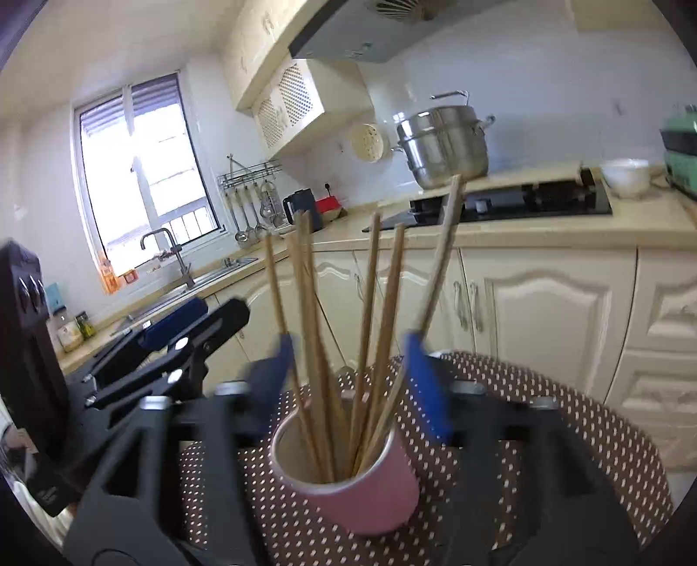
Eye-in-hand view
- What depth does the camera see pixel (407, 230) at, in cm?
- Approximately 73.7 cm.
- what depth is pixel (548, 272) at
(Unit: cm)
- Approximately 42.5 cm.
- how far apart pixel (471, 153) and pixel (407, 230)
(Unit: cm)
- Approximately 32.2 cm.
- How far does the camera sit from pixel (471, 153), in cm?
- Approximately 70.3 cm.
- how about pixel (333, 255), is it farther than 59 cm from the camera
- Yep.
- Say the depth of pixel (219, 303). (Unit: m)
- Approximately 1.019 m.
